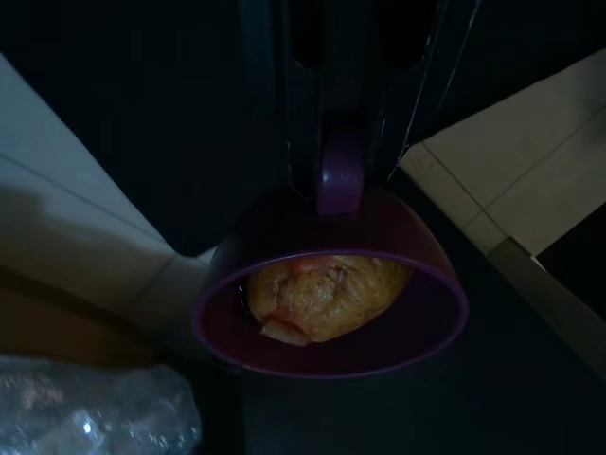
Camera distance of the surface at column 95, row 309? Answer in a sentence.
The range from the camera to the surface at column 95, row 309 is 916 millimeters.
Camera distance of the surface at column 315, row 151? Answer in a sentence.
The range from the camera to the surface at column 315, row 151 is 74 millimeters.
Camera distance of the surface at column 541, row 131? Answer in a sentence.
The range from the camera to the surface at column 541, row 131 is 929 millimeters.
Camera distance of the surface at column 427, row 83? Answer in a sentence.
The range from the camera to the surface at column 427, row 83 is 66 millimeters.
Camera distance of the surface at column 391, row 70? Answer in a sentence.
The range from the camera to the surface at column 391, row 70 is 64 millimeters.
